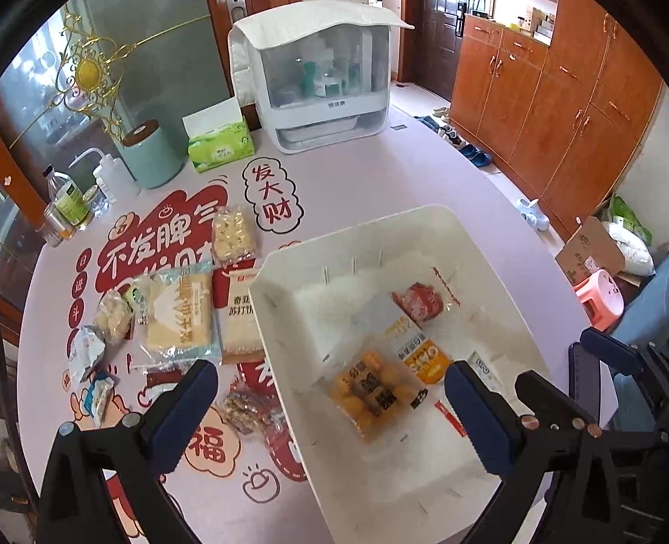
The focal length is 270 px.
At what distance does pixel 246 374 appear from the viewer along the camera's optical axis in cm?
29.0

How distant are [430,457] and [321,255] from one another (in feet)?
0.850

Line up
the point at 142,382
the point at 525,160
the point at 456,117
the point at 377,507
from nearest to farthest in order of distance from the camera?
1. the point at 377,507
2. the point at 142,382
3. the point at 525,160
4. the point at 456,117

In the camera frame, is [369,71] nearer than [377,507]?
No

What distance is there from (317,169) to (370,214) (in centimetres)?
14.9

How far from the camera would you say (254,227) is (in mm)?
407

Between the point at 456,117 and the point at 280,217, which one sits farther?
the point at 456,117

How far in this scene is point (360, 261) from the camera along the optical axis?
0.335 metres

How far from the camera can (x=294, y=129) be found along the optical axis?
1.495ft

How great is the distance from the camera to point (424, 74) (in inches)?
91.24

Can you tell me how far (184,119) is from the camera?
44.3 cm

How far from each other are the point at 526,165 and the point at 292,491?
2001mm

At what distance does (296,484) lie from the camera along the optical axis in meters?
0.223

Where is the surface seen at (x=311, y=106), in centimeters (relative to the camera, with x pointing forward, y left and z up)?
(41.1, 3.8, 28.9)

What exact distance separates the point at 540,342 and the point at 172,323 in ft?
1.625

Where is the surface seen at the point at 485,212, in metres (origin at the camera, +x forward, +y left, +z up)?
(0.415, -0.263, 0.106)

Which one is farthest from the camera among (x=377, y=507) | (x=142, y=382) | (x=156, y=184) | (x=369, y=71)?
(x=156, y=184)

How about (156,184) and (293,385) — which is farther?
(156,184)

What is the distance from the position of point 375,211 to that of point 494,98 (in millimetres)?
1780

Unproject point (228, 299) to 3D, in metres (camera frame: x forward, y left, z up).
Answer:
(0.342, 0.142, -0.036)

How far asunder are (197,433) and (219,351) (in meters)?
0.109

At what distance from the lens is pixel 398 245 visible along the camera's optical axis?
338mm

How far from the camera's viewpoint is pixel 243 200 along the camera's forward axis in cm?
44.2
